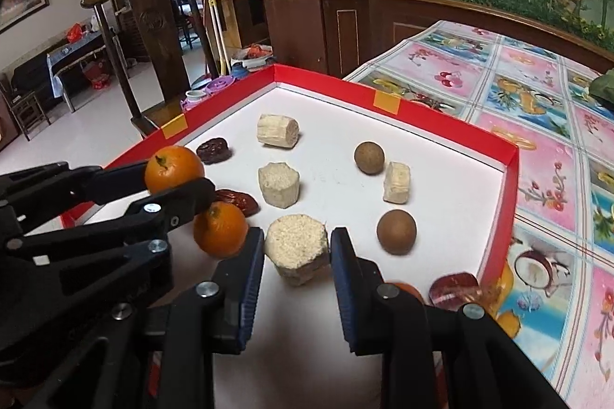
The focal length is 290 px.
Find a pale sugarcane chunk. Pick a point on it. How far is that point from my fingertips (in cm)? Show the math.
Where the fingertips would meet: pixel (297, 243), depth ≈ 12.9 cm
Pale sugarcane chunk: pixel (276, 129), depth ≈ 21.9 cm
Ahead = object depth - fingertip depth = 21.9 - 12.9 = 9.0 cm
Right of the fingertips ≈ -1.6 cm
Down from the fingertips ≈ -6.3 cm
Distance = √(ahead² + right² + down²) = √(9.0² + (-1.6)² + (-6.3)²) = 11.1 cm
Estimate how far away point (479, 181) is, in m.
0.19
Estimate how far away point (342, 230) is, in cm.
11.6
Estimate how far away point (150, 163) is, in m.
0.14
